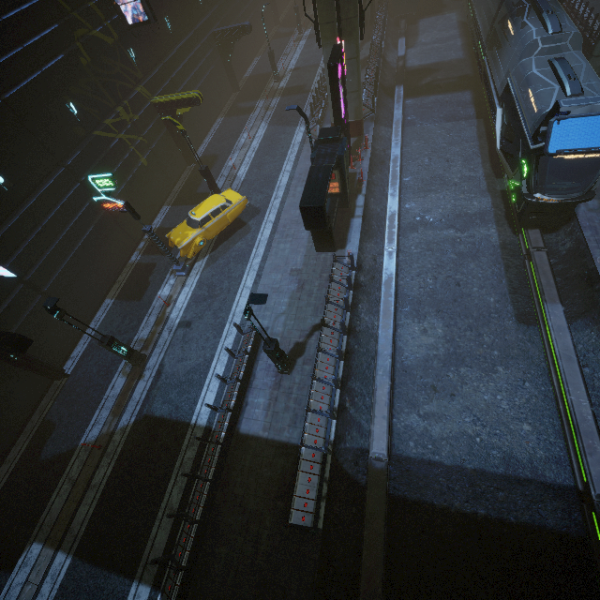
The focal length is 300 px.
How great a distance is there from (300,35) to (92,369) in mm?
41851

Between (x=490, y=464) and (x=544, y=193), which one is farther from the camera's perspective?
(x=544, y=193)

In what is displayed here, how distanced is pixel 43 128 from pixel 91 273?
24.0 ft

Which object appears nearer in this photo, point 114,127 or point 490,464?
point 490,464

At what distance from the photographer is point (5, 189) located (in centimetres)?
1327

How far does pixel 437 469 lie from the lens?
1095 cm

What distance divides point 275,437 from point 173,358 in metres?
6.50

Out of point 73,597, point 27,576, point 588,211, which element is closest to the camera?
point 73,597

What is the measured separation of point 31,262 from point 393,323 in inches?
677

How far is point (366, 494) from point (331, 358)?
489 cm

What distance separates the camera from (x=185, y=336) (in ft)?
50.1

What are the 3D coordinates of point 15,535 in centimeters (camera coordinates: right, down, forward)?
(-1117, 926, 1178)

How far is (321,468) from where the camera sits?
10.6 m

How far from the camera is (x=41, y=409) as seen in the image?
14742mm

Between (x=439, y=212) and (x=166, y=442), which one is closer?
(x=166, y=442)

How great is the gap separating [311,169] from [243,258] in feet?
20.5

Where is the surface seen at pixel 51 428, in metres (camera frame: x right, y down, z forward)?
(-11.64, 6.03, 14.03)

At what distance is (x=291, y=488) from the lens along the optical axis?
10.6m

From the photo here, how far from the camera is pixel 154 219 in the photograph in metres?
21.5

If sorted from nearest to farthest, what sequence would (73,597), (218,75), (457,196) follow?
(73,597)
(457,196)
(218,75)

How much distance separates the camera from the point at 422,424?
38.8ft

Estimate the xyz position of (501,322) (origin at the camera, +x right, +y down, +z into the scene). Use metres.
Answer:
(8.93, 1.02, 13.32)

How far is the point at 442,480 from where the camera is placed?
1073 centimetres
